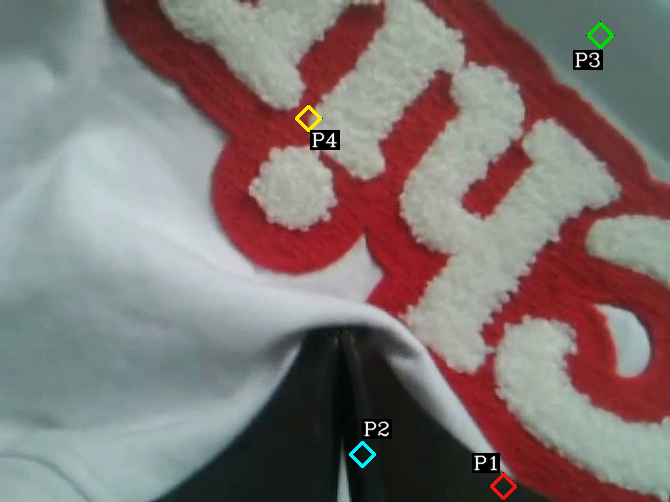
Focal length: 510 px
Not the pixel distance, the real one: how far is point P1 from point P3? 4.9 in
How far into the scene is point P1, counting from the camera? 2.4 in
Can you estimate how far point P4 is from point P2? 3.3 in
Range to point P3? 5.5 in
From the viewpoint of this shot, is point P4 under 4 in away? no
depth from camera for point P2 2.7 in
